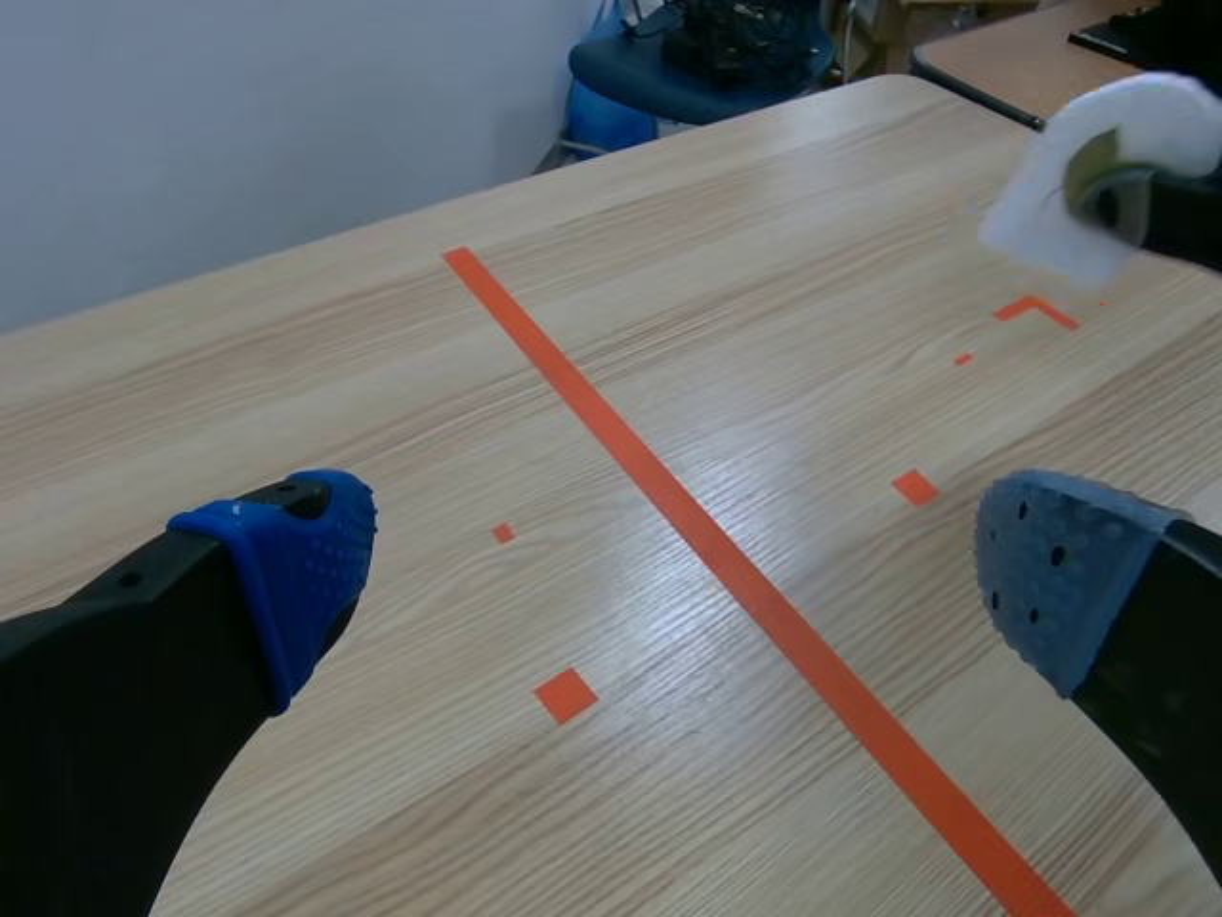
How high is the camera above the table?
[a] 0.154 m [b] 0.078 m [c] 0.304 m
[c] 0.304 m

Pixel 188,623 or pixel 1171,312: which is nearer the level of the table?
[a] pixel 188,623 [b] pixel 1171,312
[b] pixel 1171,312

